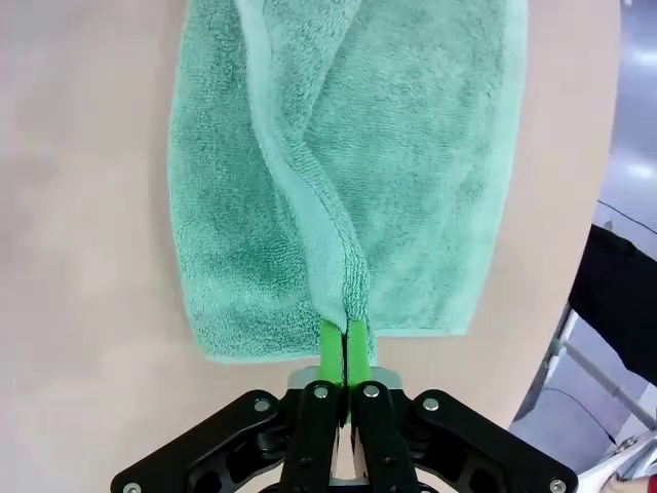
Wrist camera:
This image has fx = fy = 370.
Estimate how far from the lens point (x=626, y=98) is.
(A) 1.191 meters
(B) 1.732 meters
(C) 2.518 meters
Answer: (A) 1.191 meters
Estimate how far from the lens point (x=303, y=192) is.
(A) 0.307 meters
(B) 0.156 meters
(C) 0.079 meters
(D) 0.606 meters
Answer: (B) 0.156 meters
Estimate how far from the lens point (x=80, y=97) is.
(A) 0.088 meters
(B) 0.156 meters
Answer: (B) 0.156 meters
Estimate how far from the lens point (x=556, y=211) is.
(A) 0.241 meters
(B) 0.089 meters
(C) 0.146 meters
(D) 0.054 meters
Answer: (A) 0.241 meters
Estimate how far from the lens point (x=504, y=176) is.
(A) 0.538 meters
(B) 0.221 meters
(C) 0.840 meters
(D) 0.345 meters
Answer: (B) 0.221 meters
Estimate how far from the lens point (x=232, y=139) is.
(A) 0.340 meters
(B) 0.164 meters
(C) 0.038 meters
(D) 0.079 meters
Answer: (B) 0.164 meters
